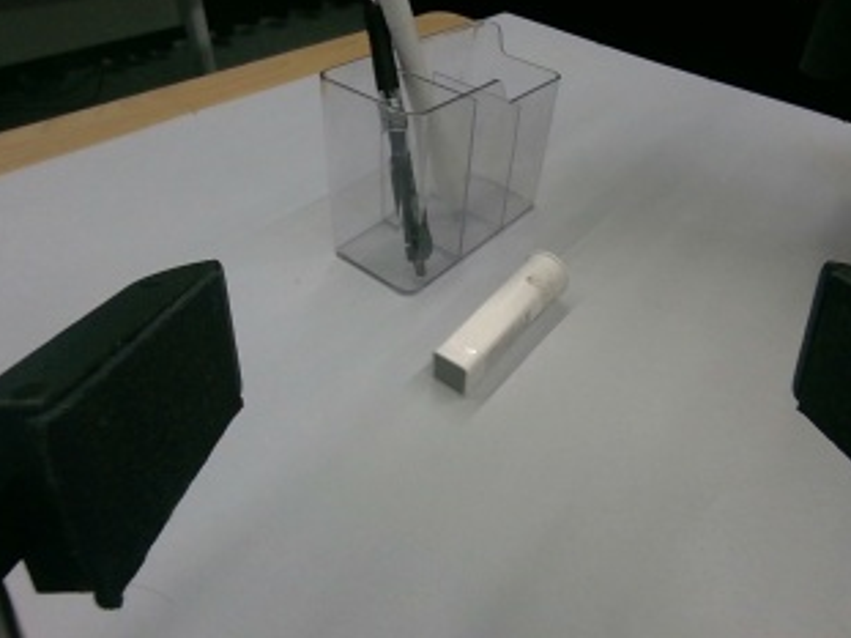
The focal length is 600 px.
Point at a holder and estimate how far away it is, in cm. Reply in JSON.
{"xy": [480, 110], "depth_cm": 28.0}
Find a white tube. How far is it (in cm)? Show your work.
Position in the image: (524, 297)
Edge pixels: (483, 304), (514, 335)
Apparent size = sqrt((514 - 483)^2 + (335 - 304)^2) = 44 px
Actual size: about 2.0 cm
Distance = focal length * actual size / apparent size = 600 * 2.0 / 44 = 27.3 cm
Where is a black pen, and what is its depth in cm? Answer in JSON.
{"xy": [395, 121], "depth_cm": 25.2}
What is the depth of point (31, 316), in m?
0.281
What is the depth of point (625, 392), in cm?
27.7
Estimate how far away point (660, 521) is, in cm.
23.0
